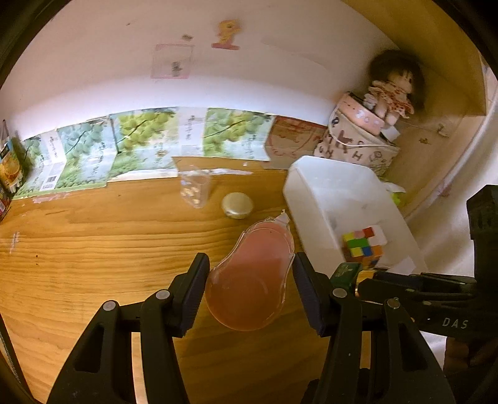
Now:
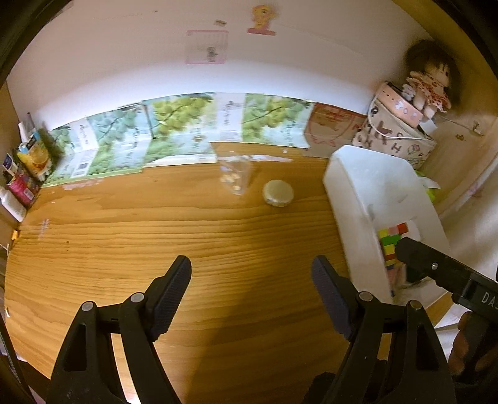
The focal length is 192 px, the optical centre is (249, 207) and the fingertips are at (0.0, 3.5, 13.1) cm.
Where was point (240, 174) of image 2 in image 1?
[199, 188]
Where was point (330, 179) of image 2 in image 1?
[290, 190]
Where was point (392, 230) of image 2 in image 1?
[358, 234]
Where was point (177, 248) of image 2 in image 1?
[143, 262]
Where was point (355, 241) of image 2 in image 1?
[319, 248]
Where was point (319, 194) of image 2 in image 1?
[279, 205]
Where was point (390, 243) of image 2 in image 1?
[356, 246]
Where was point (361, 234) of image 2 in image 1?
[324, 241]
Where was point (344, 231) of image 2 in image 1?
[306, 239]
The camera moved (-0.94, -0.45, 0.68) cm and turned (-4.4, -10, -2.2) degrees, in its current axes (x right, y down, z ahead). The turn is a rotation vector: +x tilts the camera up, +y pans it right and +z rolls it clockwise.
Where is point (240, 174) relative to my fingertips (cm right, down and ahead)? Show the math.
Same point in image 1: (199, 188)
Lens distortion: small
With the camera's turn undone = (199, 188) rotated by (4.4, 10, 2.2) degrees = (234, 172)
Parallax in x = 234 - 240 = -6 px, too small to triangulate
Estimated depth ≈ 29.0 cm
Right of the camera = (x - centre x) · depth / focal length = (240 - 249) · 29.0 / 192 = -1.4 cm
Down from the camera = (y - centre y) · depth / focal length = (174 - 207) · 29.0 / 192 = -5.0 cm
Offset = (right, down, depth) - fingertips = (-1.4, -5.0, 29.0) - (0.0, 3.5, 13.1) = (-1.4, -8.5, 15.9) cm
Between the fingers? no
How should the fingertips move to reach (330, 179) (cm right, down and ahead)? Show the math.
Same point in image 1: (290, 190)
Lens distortion: small
With the camera's turn undone = (290, 190) rotated by (4.4, 10, 2.2) degrees = (328, 176)
Parallax in y = 176 - 179 = -3 px, too small to triangulate
Estimated depth ≈ 33.1 cm
Right of the camera ≈ 15.1 cm
Down from the camera ≈ -5.3 cm
Offset = (right, down, depth) - fingertips = (15.1, -5.3, 33.1) - (0.0, 3.5, 13.1) = (15.1, -8.8, 20.0) cm
Between the fingers? no
